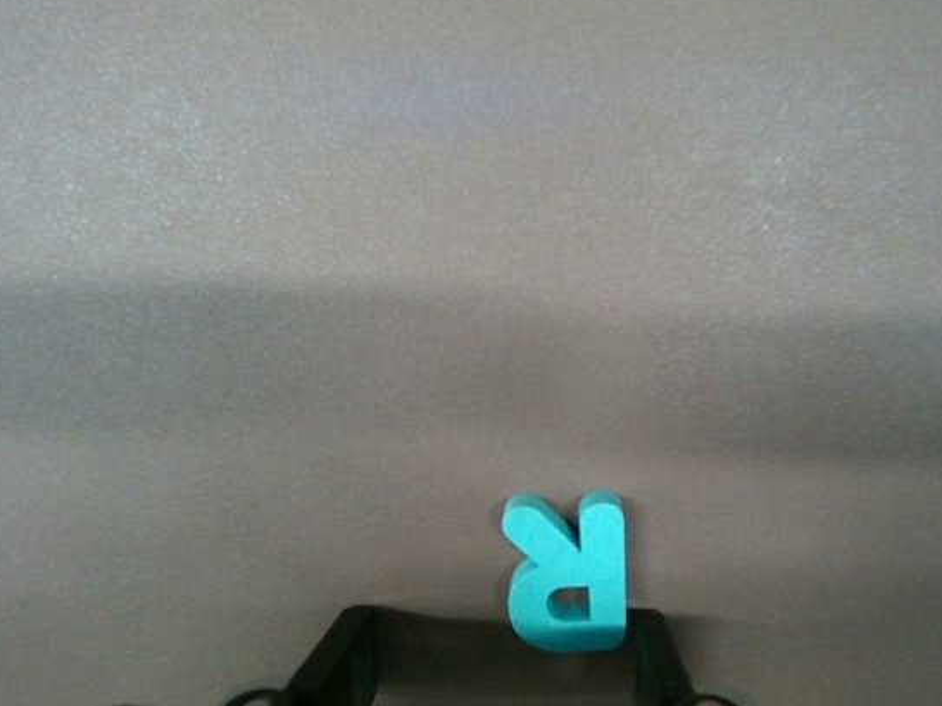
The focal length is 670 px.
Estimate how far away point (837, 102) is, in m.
0.129
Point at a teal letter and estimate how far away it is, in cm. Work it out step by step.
Location: (561, 561)
Edges: (563, 520), (569, 651)
Size in pixels = sqrt((569 - 563)^2 + (651 - 520)^2) = 131 px
Physical size ≈ 2.9 cm
Depth = focal length * physical size / size in pixels = 670 * 2.9 / 131 = 14.8 cm
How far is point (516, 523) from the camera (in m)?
0.139
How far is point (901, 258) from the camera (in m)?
0.135
